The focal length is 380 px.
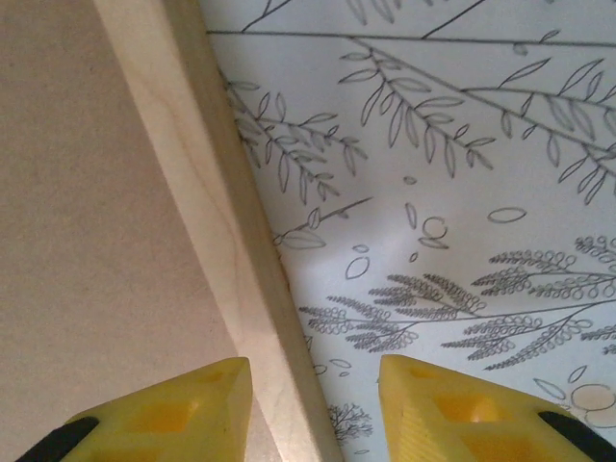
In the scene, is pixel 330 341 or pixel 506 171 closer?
pixel 506 171

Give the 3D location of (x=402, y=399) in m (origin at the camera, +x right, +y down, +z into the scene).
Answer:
(0.018, 0.033, 0.073)

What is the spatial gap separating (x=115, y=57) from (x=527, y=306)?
121 mm

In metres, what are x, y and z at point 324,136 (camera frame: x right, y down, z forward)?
(0.003, -0.023, 0.091)

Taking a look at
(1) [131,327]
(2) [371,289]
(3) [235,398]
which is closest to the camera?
(3) [235,398]

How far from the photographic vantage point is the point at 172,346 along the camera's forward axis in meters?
0.126

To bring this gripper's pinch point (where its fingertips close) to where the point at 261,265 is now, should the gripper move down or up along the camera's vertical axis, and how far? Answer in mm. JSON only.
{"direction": "up", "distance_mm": 26}

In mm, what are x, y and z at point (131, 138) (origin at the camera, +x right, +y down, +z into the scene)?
(-47, -24, 98)

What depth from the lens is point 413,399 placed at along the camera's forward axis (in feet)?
0.224

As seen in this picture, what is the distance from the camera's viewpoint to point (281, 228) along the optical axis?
0.105 m

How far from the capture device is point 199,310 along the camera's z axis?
0.117 meters

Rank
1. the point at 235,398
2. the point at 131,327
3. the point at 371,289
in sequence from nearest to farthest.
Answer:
the point at 235,398 → the point at 371,289 → the point at 131,327

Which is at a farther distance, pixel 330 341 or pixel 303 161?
pixel 330 341

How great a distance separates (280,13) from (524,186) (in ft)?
0.219

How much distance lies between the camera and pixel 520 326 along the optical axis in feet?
0.326

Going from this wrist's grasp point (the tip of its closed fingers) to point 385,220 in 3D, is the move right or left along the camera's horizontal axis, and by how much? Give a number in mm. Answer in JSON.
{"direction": "right", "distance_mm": 18}

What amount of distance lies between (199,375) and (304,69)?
72mm

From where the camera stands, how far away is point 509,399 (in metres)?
0.067

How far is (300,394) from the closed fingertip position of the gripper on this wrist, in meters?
0.028

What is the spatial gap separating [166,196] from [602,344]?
121 mm

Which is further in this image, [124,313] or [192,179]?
[124,313]

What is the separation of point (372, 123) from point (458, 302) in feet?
0.174

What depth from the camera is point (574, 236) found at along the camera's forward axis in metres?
0.087

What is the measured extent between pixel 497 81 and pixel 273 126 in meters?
0.051

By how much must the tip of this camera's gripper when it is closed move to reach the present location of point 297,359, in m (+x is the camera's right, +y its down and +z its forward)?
(-0.005, 0.004, 0.023)

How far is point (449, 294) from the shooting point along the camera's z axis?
101 millimetres

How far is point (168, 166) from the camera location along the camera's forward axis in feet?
0.305
